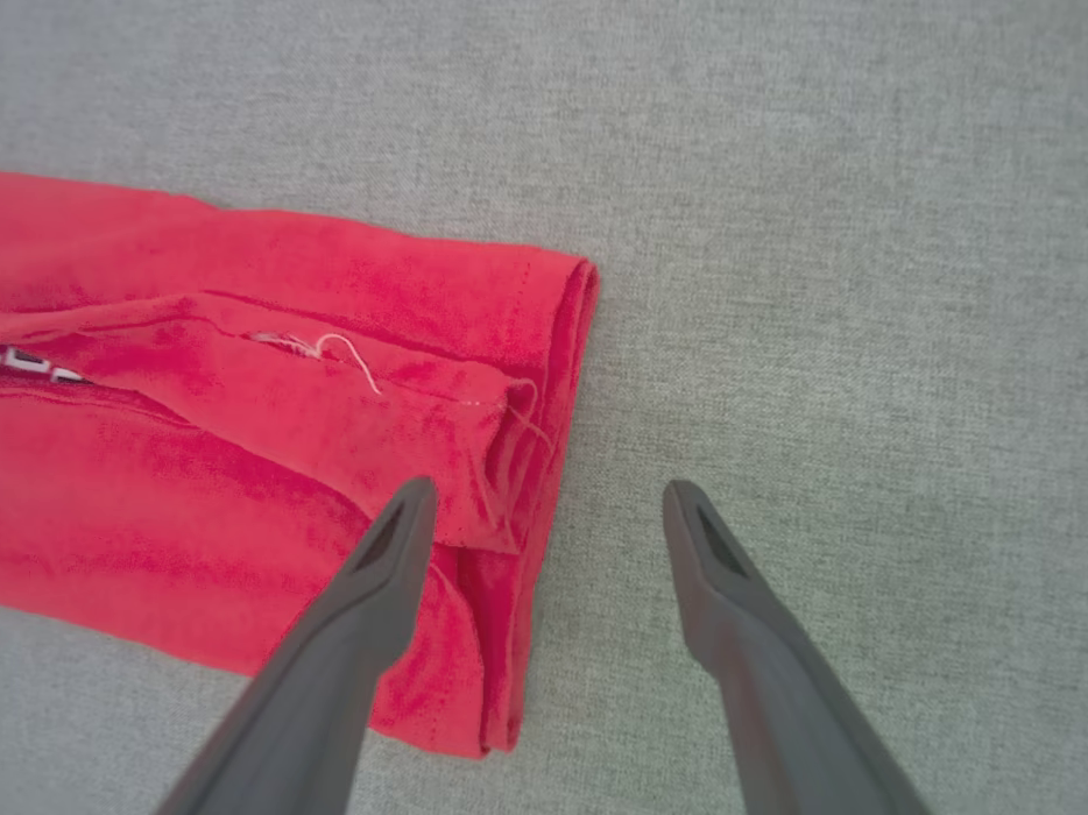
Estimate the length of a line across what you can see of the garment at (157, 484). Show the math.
True span ≈ 13.0 cm
Opposite edges: (135, 639), (200, 202)
Span in the image = √((200 − 135)² + (639 − 202)²) = 442 px
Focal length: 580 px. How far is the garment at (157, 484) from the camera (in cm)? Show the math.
Distance = focal length × true span / span in the image = 580 × 13.0 / 442 = 17.1 cm
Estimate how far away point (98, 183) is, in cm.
19.1
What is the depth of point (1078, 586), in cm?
12.5
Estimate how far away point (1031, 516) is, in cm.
12.9
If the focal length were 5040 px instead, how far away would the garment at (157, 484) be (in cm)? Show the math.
Distance = focal length × true span / span in the image = 5040 × 13.0 / 442 = 148.2 cm
